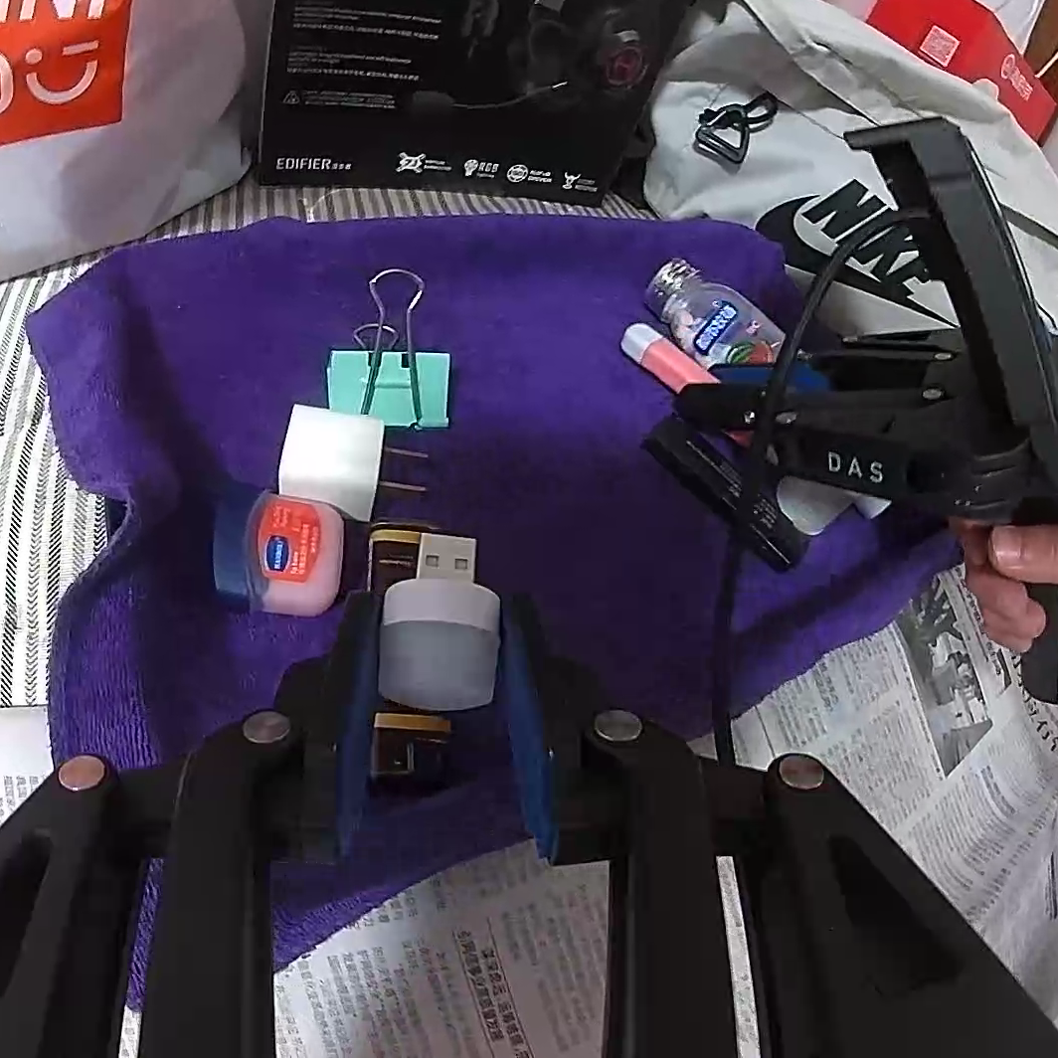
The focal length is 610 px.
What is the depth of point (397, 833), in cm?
11.8
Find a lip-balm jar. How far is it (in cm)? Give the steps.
Location: (278, 548)
Opposite edges: (214, 543), (342, 560)
Span in pixels = √((342 − 214)² + (560 − 543)²) = 129 px
Actual span ≈ 3.5 cm
Distance from the camera = focal length × actual span ÷ span in pixels = 610 × 3.5 ÷ 129 = 16.6 cm
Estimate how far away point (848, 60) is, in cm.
22.7
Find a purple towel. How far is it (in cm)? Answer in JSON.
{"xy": [179, 355], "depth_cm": 19.9}
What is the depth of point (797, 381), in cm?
20.9
